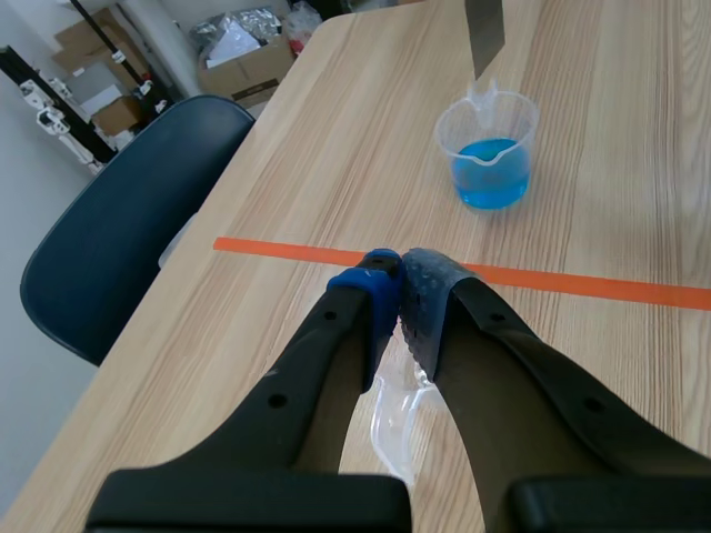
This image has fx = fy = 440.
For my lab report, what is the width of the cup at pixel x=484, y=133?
~8.0 cm
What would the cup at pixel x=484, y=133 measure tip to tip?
~11.4 cm
